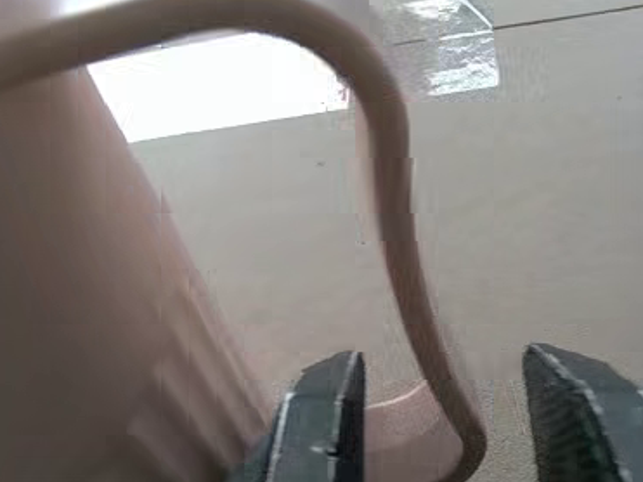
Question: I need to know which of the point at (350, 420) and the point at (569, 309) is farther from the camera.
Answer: the point at (569, 309)

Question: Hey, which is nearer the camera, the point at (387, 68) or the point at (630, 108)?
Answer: the point at (387, 68)

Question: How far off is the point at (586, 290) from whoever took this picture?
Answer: 13.9cm

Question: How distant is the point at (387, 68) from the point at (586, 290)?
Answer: 9.5cm

